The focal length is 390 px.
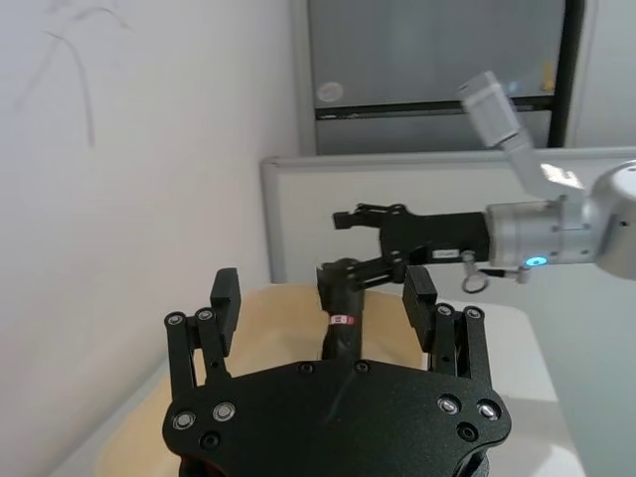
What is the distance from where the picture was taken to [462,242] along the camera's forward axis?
1.148 ft

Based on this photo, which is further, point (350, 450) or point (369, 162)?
point (369, 162)

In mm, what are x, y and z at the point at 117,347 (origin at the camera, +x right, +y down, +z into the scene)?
(-238, 128, 464)

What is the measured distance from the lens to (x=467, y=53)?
106.7 cm

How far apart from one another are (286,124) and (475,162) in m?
0.50

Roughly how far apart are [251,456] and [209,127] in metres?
0.61

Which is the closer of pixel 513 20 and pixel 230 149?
pixel 230 149

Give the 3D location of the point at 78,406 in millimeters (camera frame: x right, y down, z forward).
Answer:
(-251, 175, 407)

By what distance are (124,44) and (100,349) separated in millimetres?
346

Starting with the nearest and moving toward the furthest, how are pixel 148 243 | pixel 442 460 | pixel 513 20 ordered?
pixel 442 460 < pixel 148 243 < pixel 513 20

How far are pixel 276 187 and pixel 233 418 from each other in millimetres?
767

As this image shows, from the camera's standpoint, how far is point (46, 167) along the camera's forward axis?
1.167 feet

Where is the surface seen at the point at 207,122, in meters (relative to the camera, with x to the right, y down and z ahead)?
(-0.177, -0.190, 0.631)

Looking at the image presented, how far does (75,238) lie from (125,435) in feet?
0.65

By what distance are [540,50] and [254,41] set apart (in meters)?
0.77

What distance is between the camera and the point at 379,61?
1.13 m

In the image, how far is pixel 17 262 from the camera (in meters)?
0.34

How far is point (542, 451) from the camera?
395 mm

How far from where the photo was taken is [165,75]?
515mm

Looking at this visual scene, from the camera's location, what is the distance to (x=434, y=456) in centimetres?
9.6

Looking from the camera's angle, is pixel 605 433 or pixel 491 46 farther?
pixel 491 46

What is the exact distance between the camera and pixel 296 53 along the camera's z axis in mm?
1054

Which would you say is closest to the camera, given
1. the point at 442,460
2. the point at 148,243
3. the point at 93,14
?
the point at 442,460
